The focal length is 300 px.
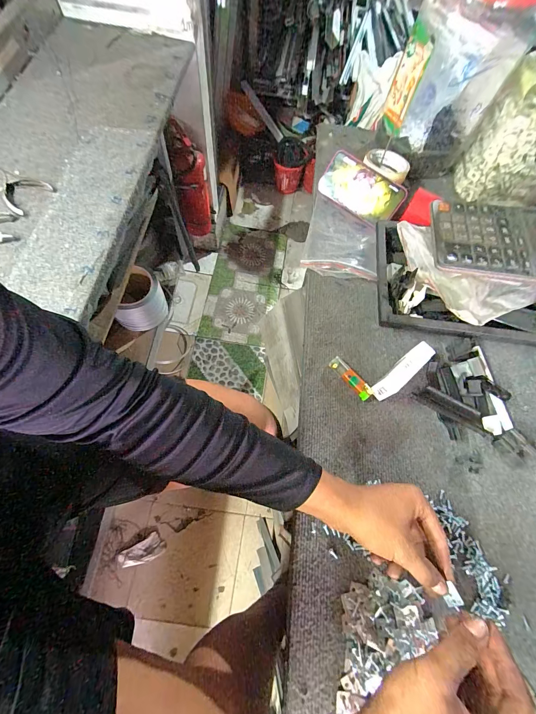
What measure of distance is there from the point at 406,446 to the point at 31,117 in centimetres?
111.6

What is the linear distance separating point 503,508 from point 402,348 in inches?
10.21

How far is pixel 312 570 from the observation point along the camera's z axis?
0.369 meters

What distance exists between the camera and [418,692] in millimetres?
234

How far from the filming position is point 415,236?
1.504 ft

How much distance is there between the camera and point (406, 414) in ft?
1.479

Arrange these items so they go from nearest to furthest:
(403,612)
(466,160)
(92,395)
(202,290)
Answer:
(92,395) → (403,612) → (466,160) → (202,290)

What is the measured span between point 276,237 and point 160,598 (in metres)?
1.992

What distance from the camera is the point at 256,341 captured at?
5.375 feet

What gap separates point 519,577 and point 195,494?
1.183 meters

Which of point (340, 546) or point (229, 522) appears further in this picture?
point (229, 522)

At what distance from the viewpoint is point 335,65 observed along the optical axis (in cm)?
171.1

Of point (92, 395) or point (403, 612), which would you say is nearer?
point (92, 395)

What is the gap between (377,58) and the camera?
1691mm

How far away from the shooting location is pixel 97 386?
0.254 meters

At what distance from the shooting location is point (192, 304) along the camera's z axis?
5.479 ft

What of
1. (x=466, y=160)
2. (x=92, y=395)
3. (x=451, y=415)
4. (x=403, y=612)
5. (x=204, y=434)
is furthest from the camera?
(x=466, y=160)

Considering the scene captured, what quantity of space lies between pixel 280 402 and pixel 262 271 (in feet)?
3.493

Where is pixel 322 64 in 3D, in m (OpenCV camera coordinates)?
(0.308, -1.640, 1.656)

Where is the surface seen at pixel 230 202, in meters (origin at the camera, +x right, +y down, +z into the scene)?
(-0.279, -1.157, 2.219)

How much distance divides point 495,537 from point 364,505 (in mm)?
246

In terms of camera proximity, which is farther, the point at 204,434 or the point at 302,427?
the point at 302,427

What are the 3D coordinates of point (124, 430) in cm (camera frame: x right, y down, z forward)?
(-13.8, 7.1, 28.5)
